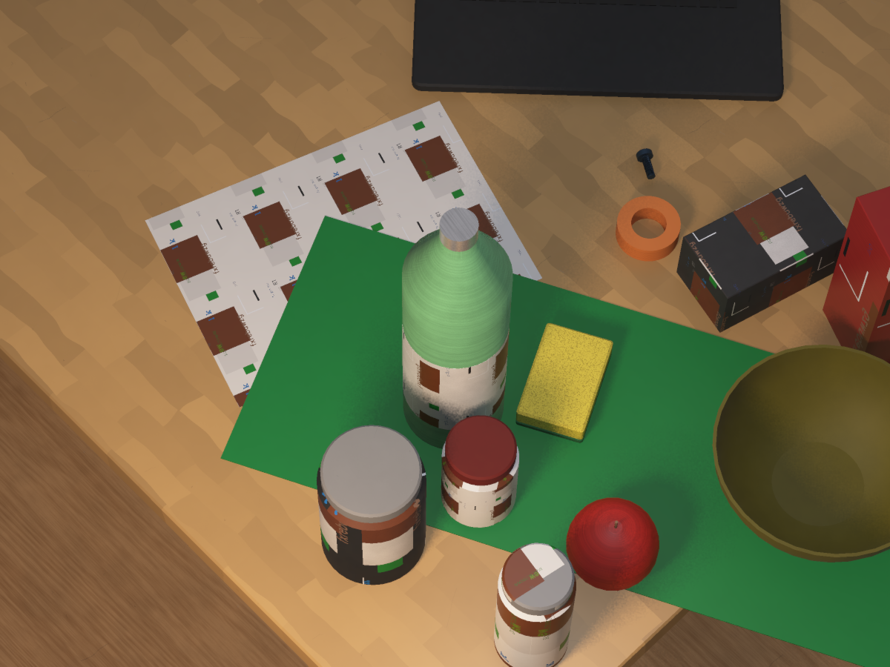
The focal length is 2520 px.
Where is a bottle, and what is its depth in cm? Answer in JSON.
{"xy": [455, 327], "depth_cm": 197.8}
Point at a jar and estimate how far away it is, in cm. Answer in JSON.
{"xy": [534, 606], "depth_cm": 195.9}
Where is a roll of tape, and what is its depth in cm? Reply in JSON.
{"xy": [653, 212], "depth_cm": 227.9}
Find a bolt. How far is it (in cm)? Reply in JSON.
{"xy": [646, 161], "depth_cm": 230.6}
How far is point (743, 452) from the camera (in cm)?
215.9
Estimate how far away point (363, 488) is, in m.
2.007
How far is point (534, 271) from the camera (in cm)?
226.3
